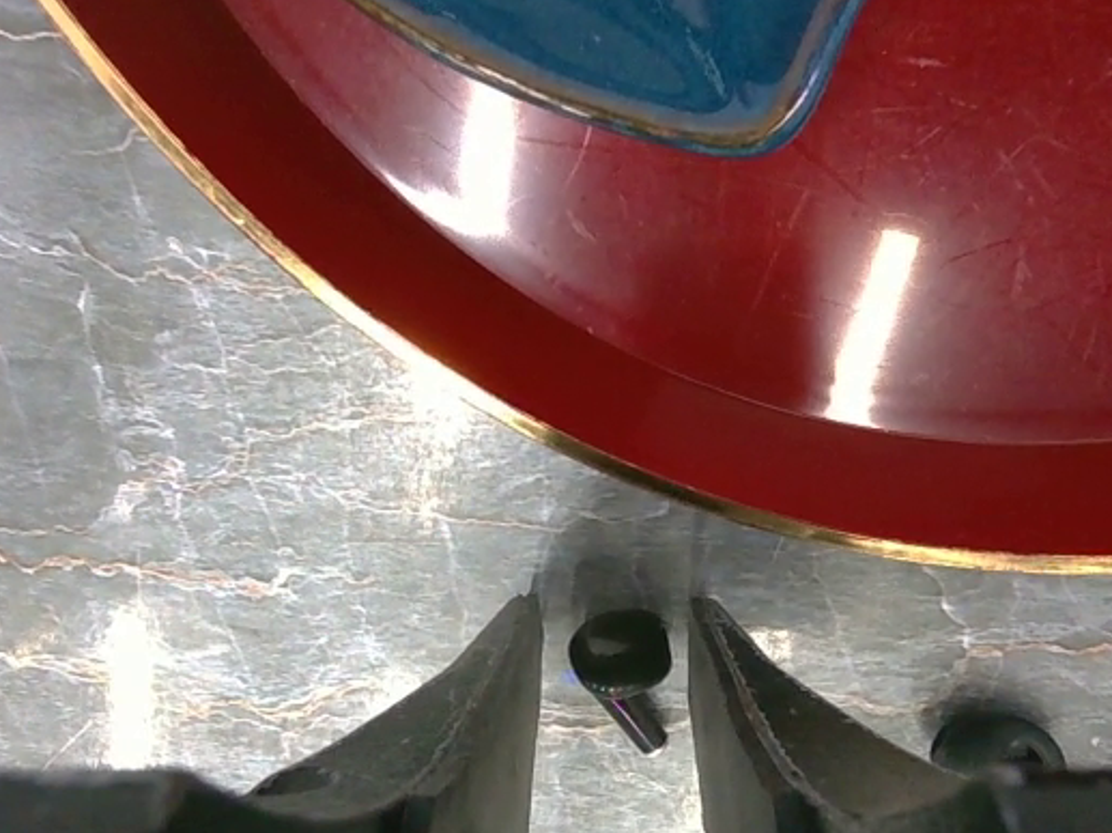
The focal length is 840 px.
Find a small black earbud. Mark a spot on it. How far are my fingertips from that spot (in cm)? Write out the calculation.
Where the fingertips would meet: at (615, 616), depth: about 14.9 cm
Small black earbud: at (622, 659), depth: about 14.6 cm
Forward = object depth - fingertip depth = 14.6 - 14.9 = -0.3 cm
Right of the fingertips: about 0.1 cm
Down from the fingertips: about 0.7 cm
Distance = sqrt(forward^2 + right^2 + down^2) = sqrt((-0.3)^2 + 0.1^2 + 0.7^2) = 0.8 cm
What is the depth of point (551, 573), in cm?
15.2
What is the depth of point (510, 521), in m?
0.149
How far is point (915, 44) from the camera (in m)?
0.112
